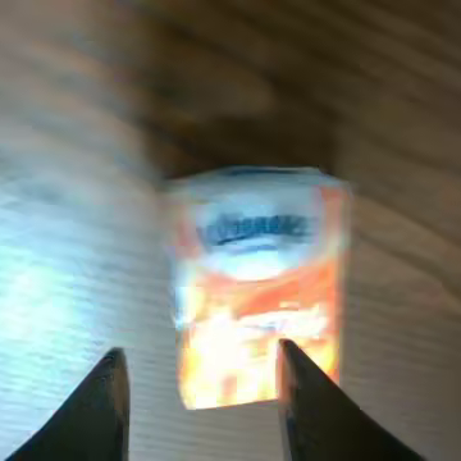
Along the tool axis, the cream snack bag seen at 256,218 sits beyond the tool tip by 3.4 cm.
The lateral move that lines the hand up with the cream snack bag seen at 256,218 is 1.8 cm to the right.
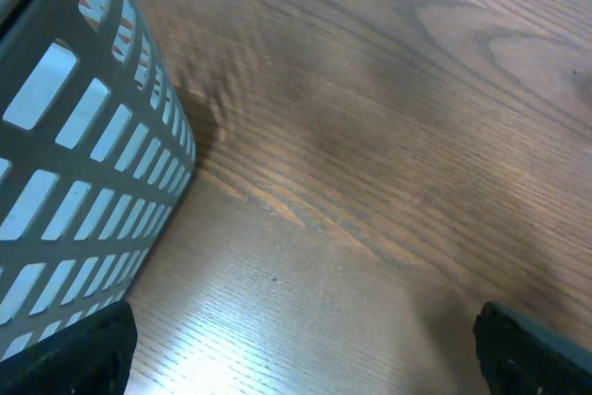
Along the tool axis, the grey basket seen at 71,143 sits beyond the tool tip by 4.9 cm.
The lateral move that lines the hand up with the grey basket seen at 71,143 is 8.0 cm to the left.
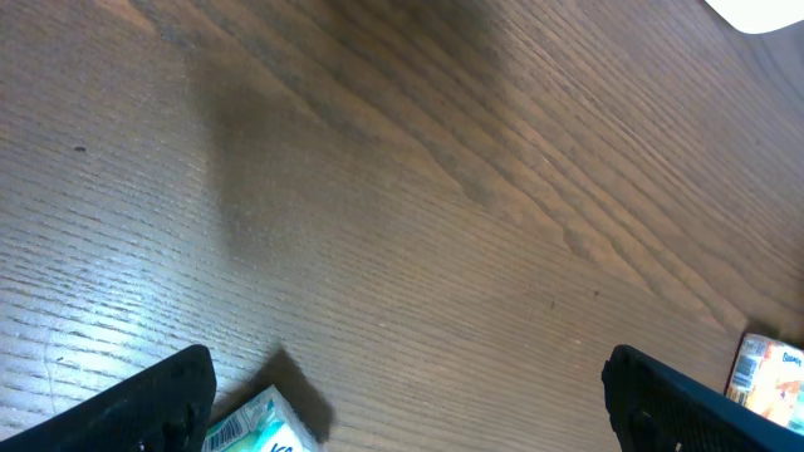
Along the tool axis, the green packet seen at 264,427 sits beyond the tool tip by 4.8 cm.
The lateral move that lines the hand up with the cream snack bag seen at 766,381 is 30.3 cm to the right.
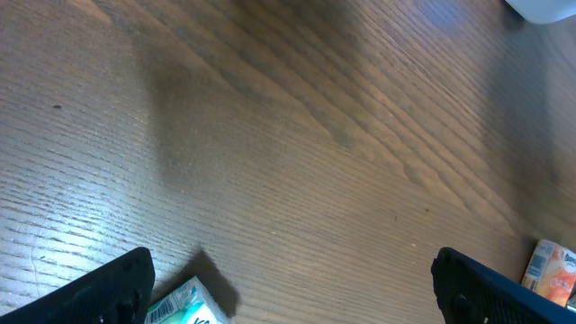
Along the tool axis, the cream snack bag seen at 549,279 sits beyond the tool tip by 17.3 cm.
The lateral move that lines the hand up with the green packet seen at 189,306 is 6.0 cm to the left.
